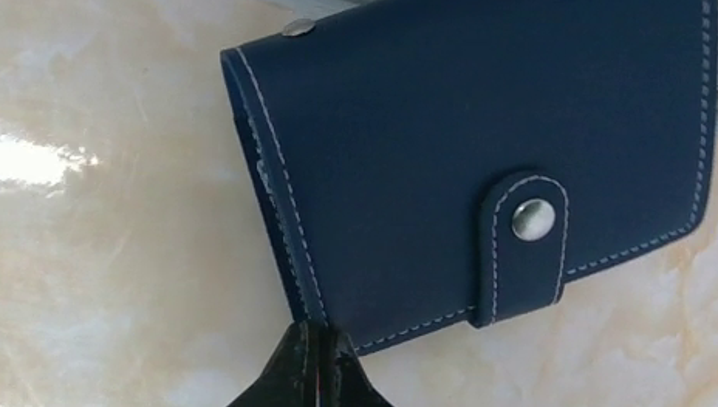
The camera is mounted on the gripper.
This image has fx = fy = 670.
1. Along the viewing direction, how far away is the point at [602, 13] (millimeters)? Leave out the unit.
122
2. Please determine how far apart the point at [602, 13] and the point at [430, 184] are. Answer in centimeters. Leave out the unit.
4.2
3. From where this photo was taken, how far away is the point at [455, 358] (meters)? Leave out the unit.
0.178
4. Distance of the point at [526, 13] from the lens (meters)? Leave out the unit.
0.119
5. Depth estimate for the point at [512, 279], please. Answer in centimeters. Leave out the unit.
13.7
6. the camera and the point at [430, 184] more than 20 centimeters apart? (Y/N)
N
